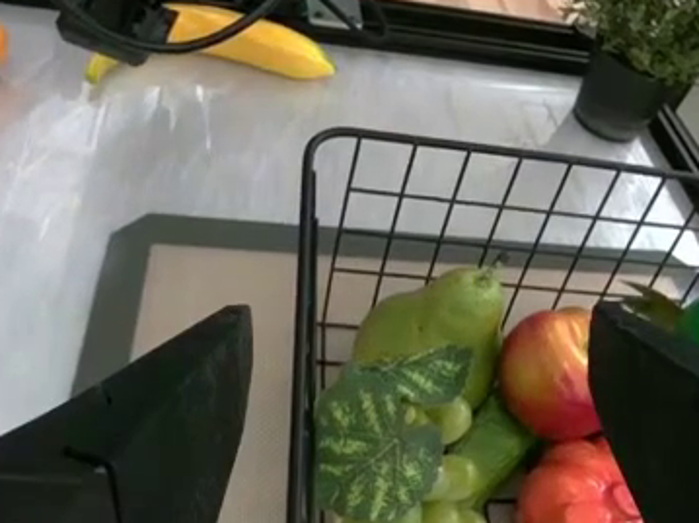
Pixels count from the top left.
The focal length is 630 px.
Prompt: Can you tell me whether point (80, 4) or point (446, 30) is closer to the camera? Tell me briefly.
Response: Point (80, 4) is closest.

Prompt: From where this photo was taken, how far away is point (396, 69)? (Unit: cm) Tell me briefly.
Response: Point (396, 69) sits about 57.5 cm away.

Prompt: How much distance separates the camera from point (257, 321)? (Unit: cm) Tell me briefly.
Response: Looks like 37.8 cm.

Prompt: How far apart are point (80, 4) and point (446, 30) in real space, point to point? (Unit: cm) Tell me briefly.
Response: Straight line: 38.2 cm.

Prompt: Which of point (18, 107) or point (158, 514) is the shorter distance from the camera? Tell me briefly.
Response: Looks like point (158, 514).

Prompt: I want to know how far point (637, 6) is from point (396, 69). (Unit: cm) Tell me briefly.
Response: About 21.1 cm apart.

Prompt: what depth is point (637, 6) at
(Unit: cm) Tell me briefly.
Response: About 45.4 cm.

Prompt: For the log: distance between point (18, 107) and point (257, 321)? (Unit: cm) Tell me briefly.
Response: About 24.7 cm.

